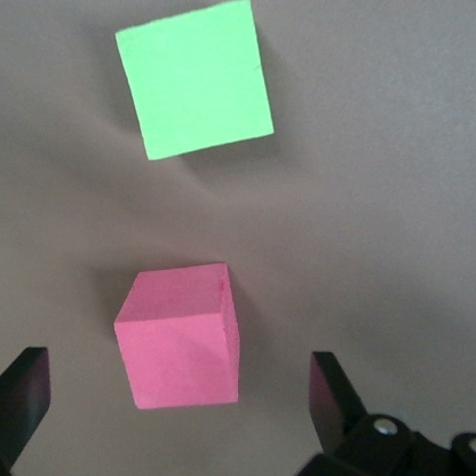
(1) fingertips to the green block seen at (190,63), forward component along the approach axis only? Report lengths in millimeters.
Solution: About 38 mm.
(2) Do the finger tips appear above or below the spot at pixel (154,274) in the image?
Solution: Below.
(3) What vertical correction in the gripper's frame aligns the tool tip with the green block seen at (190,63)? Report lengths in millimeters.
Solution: Up 121 mm.
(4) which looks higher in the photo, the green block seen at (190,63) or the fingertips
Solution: The green block seen at (190,63).
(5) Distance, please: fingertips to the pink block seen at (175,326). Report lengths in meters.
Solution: approx 0.071 m
